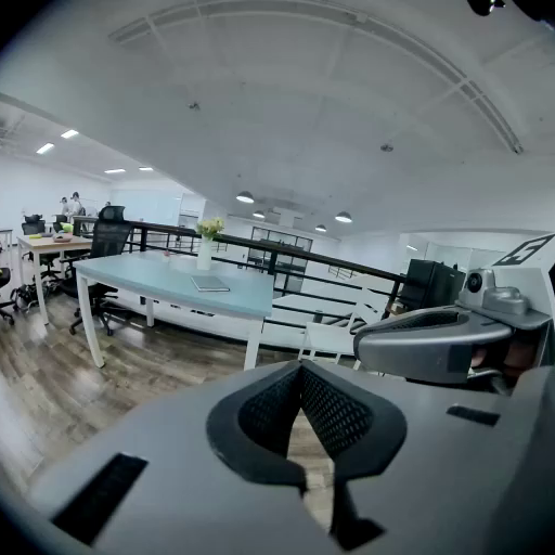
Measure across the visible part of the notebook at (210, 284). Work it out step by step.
Actual span ≈ 16.2 cm
Endpoints: (194, 284), (226, 284)
Span in pixels = 226 - 194 = 32 px
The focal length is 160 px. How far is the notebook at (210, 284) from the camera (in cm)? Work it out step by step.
Depth = focal length · actual span / span in pixels = 160 · 16.2 / 32 = 81.0 cm
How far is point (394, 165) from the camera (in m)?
2.426
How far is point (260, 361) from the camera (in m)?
1.408
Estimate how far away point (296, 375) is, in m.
0.096
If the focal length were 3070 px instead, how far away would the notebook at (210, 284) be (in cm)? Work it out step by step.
Depth = focal length · actual span / span in pixels = 3070 · 16.2 / 32 = 1554.2 cm
